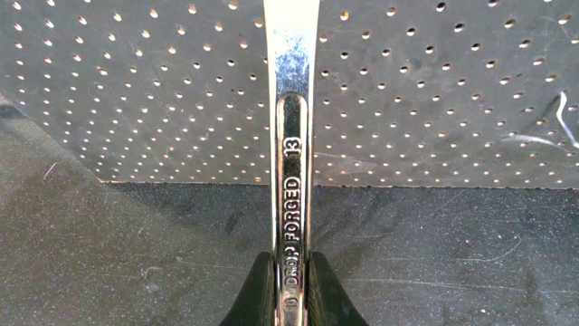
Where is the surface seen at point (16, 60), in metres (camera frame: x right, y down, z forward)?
(-0.208, -0.081, 0.227)

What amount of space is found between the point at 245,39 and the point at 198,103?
0.075 metres

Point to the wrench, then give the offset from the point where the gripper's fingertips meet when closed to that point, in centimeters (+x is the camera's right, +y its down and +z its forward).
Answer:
(291, 154), offset (0.2, -3.8, -2.0)

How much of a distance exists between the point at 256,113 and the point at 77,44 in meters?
0.137

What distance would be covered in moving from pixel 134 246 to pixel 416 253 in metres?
0.288

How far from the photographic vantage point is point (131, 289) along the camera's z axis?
0.293 m

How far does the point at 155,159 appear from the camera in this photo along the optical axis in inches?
12.48

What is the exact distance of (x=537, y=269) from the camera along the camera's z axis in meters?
0.243

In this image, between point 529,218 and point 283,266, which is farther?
point 529,218

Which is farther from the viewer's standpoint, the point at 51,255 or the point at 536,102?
the point at 51,255

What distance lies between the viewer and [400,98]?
0.213 meters

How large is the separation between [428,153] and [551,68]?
0.099 m

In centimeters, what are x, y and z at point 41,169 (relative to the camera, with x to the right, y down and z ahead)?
(-33.7, 0.8, 40.4)

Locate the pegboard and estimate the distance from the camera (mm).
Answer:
(452, 91), 201 mm

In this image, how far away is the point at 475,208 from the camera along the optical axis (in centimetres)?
27.8

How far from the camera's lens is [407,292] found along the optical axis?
0.251 metres

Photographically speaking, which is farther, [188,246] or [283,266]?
[188,246]

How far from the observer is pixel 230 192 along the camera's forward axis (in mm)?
333

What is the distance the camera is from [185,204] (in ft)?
1.099
